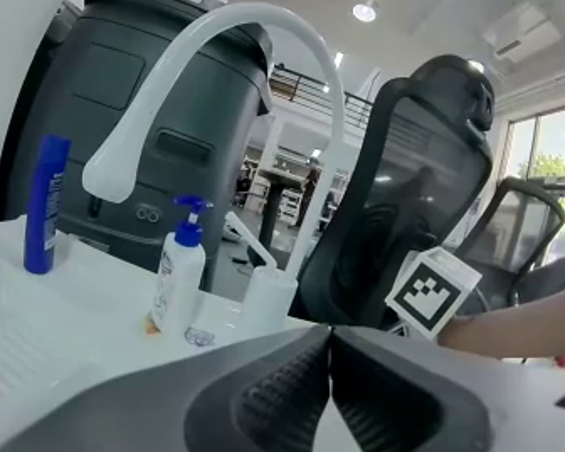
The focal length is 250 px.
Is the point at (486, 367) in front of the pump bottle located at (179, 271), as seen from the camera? yes
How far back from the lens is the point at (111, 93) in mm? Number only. 465
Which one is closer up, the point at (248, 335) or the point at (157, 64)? point at (157, 64)
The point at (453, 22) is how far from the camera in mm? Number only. 3460
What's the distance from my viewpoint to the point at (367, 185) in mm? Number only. 542
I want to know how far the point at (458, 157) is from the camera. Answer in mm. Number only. 556
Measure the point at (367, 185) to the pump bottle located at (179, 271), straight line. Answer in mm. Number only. 425
